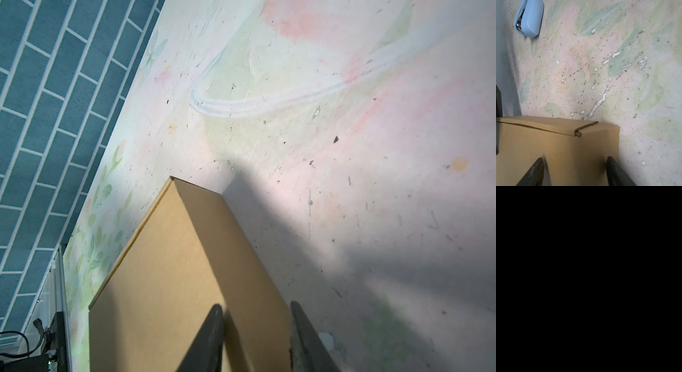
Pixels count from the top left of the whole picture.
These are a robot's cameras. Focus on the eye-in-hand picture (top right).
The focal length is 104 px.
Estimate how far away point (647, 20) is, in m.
0.096
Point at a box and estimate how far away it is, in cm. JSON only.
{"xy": [558, 145], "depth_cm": 8.3}
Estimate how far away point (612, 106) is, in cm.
11.2
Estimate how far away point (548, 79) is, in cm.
16.8
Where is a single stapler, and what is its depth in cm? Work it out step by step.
Position in the image: (529, 17)
Endpoints: (516, 14), (541, 20)
Apparent size = √((541 − 516)² + (20 − 14)²) = 26 px
True size ≈ 4.2 cm
Depth = focal length × true size / apparent size = 104 × 4.2 / 26 = 16.8 cm
